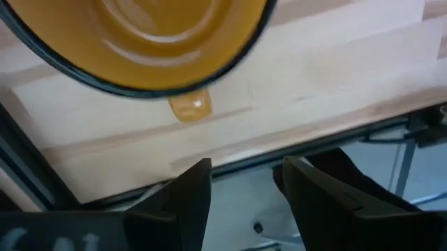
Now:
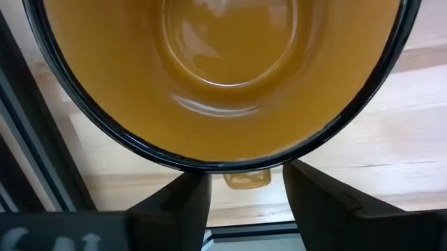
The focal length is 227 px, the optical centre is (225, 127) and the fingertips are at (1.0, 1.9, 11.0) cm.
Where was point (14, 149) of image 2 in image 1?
out of view
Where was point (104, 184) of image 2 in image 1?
[63, 155]
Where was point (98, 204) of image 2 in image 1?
[62, 175]
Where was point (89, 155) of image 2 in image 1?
[41, 127]
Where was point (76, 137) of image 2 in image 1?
[25, 111]
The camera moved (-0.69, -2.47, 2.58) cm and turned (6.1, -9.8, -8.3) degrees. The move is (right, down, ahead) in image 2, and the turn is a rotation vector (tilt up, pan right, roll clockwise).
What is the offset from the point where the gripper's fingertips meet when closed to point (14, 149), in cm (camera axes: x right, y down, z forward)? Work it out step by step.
Same point in image 1: out of view, so can't triangulate
Depth: about 19.8 cm
Right of the camera: about -18.7 cm
Down from the camera: about 1.9 cm
Offset = (right, down, depth) - fingertips = (-18.7, 1.9, 19.8) - (1.0, 1.9, 11.0) = (-19.7, 0.0, 8.8) cm
If I closed now, would that point be between the fingertips? no
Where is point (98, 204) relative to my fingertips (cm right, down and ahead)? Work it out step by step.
Same point in image 1: (62, 175)
Lens distortion: small
Without the rotation = (62, 175) rotated by (-6.1, 9.8, 8.3) degrees = (106, 175)
Parallax in y = 175 - 204 = -29 px
Pixels from centre = 175 - 127 = 48 px
Depth = (focal length * move down - pixels from centre * move ahead) / parallax = (227 * (-2.47) - 48 * 2.58) / (-29) = (-560.69 - 123.84) / (-29) = -684.53 / (-29) = 23.6 cm
Right of the camera: about -13.4 cm
Down from the camera: about 8.1 cm
Offset = (right, down, depth) - fingertips = (-13.4, 8.1, 23.6) - (1.0, 1.9, 11.0) = (-14.4, 6.2, 12.6) cm
If I closed now, would that point be between the fingertips? no
